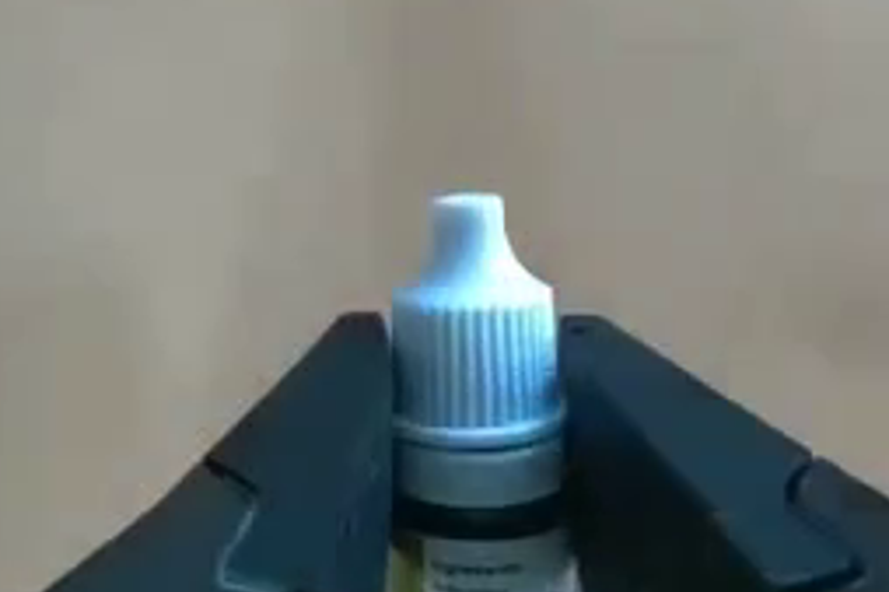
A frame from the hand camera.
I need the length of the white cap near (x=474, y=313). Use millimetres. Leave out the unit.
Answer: 23
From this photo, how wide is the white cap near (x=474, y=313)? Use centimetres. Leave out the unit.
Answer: 1.4
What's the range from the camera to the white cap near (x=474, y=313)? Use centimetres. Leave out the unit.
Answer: 9.3
